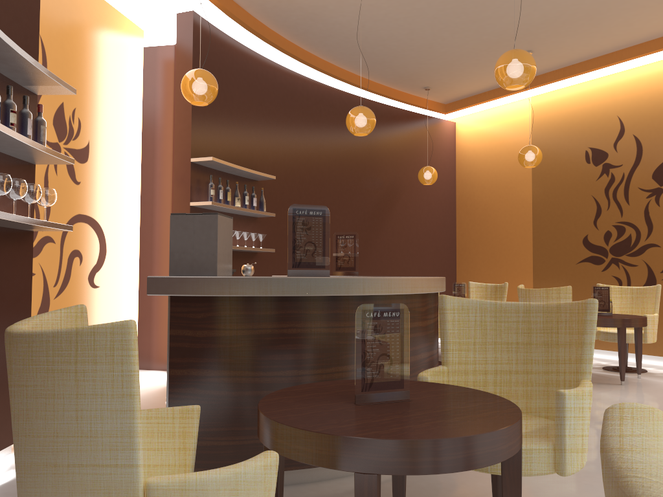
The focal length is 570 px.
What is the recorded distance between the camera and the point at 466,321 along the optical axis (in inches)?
111

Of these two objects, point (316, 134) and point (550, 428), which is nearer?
point (550, 428)

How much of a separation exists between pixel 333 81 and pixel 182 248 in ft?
18.9

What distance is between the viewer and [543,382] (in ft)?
8.73

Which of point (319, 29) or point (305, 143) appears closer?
point (319, 29)

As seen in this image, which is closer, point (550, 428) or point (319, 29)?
point (550, 428)

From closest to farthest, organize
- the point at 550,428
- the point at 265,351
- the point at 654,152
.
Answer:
the point at 550,428
the point at 265,351
the point at 654,152

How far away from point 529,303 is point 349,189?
5811 millimetres

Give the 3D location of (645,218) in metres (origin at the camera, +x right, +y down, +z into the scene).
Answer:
(4.07, -0.39, 7.44)

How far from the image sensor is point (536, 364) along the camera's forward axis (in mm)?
2701

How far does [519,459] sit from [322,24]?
19.3 feet

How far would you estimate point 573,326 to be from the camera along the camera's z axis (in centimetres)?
255

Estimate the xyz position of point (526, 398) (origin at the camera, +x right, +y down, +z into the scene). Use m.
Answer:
(0.92, 0.71, 2.71)

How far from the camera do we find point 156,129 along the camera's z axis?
674cm

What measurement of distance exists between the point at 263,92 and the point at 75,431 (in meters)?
6.30

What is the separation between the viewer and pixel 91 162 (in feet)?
17.8

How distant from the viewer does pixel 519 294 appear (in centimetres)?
593

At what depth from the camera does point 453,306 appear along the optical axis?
2.82 metres

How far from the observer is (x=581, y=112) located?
819 cm

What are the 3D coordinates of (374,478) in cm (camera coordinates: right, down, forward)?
(11, 61, 152)

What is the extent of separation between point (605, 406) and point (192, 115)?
185 inches

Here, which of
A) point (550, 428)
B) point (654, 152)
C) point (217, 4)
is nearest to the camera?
point (550, 428)

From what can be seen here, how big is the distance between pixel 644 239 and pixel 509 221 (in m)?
2.10
